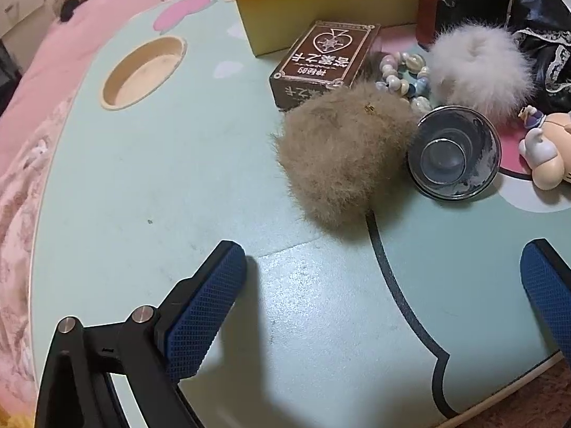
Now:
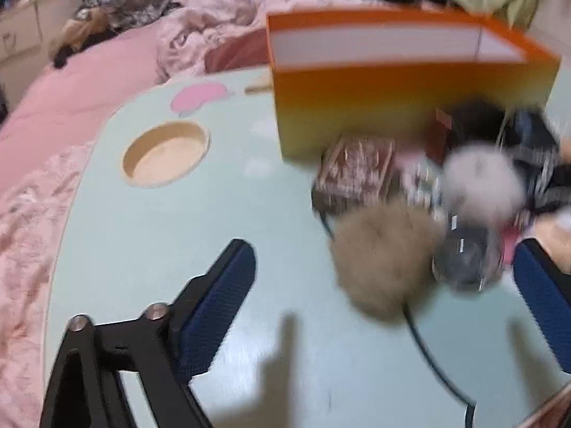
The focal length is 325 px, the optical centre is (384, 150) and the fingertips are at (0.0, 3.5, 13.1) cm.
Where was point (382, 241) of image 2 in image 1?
[336, 132]
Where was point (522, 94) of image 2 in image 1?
out of view
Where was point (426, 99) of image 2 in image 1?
out of view
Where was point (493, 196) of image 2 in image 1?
[489, 78]
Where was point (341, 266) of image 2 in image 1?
[285, 165]
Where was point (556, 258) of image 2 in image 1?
[568, 169]
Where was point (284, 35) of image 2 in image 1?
out of view
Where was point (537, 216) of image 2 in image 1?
[546, 115]
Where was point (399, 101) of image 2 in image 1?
out of view
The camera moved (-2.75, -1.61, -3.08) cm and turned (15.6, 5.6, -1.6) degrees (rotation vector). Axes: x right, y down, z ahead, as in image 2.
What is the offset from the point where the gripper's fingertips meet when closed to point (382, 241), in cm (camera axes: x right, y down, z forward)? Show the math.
Match in image 1: (336, 132)
Lens distortion: small
Without the rotation = (336, 132) rotated by (-15.6, -5.6, 1.6) degrees = (301, 220)
Parallax in x = 301 - 382 = -81 px
Pixels from centre = 301 - 384 = -83 px
Depth = (focal length · move right - pixels from centre · move ahead) / parallax = (325 · (-2.75) - (-83) · (-3.08)) / (-81) = (-893.75 - 255.64) / (-81) = -1149.39 / (-81) = 14.2 cm
Right of the camera = (x - centre x) · depth / focal length = (382 - 384) · 14.2 / 325 = -0.1 cm
Down from the camera = (y - centre y) · depth / focal length = (241 - 150) · 14.2 / 325 = 4.0 cm
From the fingertips = (right, down, depth) - fingertips = (-0.1, 4.0, 14.2) - (0.0, 3.5, 13.1) = (-0.1, 0.5, 1.1) cm
If I closed now, would that point be between the fingertips? maybe
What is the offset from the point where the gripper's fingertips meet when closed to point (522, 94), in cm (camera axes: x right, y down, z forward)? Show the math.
Match in image 1: out of view, so can't triangulate
Estimated depth ≈ 25.9 cm
Right of the camera ≈ 11.9 cm
Down from the camera ≈ -4.8 cm
From the fingertips = (right, down, depth) - fingertips = (11.9, -4.8, 25.9) - (0.0, 3.5, 13.1) = (11.9, -8.3, 12.8) cm
If I closed now, would that point be between the fingertips? no
